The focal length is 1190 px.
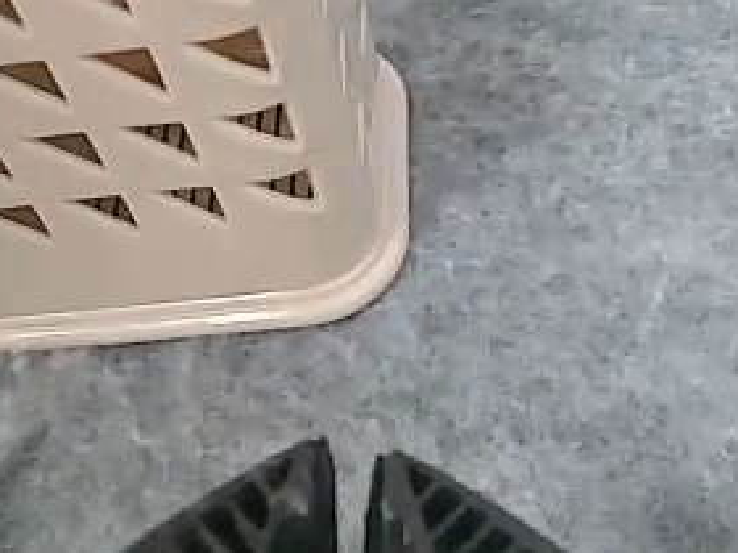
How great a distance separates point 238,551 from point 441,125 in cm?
14.3

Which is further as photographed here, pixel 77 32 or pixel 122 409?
pixel 122 409

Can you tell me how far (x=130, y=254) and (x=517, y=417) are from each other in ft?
0.24

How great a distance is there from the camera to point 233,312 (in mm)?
219

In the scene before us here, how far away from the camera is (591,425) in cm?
19.8

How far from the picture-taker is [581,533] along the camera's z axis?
0.19 meters

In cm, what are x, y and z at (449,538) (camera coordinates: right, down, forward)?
(0.8, 2.5, 11.4)

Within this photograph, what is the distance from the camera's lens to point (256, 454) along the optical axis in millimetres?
207

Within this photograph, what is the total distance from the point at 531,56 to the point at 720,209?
0.06m

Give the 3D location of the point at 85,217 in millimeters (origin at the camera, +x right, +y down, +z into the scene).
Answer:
(-47, -10, 201)

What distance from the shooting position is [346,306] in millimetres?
217

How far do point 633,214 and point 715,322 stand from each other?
0.090 ft

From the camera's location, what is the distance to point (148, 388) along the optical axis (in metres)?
0.22

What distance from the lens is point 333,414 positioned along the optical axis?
20.9 cm

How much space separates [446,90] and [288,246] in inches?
2.37

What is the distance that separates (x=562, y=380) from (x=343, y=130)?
5.7cm

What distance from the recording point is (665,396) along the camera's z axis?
0.651ft

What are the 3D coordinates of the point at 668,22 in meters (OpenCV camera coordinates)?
(0.063, -0.053, 0.245)

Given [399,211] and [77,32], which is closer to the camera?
[77,32]

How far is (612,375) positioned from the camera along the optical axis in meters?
0.20
